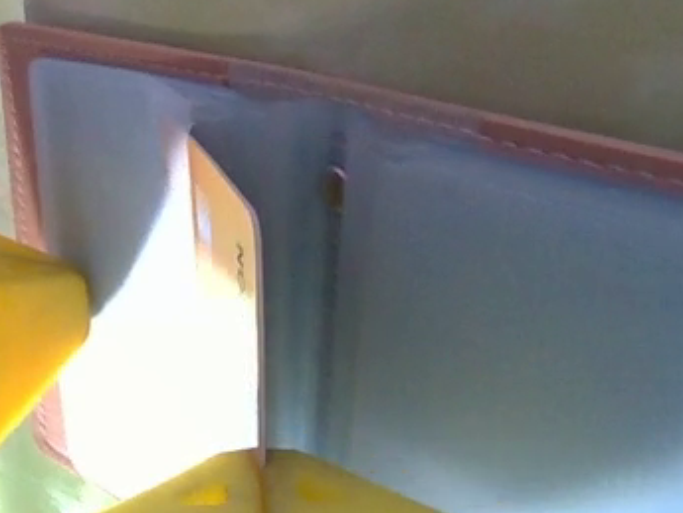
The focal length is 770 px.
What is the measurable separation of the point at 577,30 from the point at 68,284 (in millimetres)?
98

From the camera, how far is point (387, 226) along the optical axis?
4.37 inches

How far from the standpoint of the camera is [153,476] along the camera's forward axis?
0.164 meters

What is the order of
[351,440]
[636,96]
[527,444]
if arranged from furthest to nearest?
[351,440]
[527,444]
[636,96]

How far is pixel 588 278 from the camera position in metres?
0.097

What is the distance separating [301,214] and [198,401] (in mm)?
45

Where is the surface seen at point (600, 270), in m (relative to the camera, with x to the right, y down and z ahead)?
(0.030, 0.001, 0.095)

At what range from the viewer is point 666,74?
0.086 metres

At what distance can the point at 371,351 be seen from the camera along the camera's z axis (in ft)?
0.397

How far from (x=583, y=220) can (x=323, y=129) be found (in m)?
0.037

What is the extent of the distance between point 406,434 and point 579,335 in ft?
0.115

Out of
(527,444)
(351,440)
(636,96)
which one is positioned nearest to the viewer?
(636,96)

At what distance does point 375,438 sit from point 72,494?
0.363 ft

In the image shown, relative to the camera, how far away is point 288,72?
0.369 feet

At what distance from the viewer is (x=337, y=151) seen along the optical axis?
11.1 cm

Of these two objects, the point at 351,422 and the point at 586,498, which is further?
the point at 351,422

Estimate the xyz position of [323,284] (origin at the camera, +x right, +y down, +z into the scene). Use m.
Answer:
(-0.003, 0.004, 0.122)

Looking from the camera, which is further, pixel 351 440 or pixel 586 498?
pixel 351 440

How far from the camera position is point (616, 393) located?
0.328 feet

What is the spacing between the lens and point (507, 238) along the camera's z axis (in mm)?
101

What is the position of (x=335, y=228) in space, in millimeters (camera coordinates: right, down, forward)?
(-1, -4, 117)

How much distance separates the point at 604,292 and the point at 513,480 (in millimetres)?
33

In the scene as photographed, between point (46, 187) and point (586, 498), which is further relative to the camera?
point (46, 187)
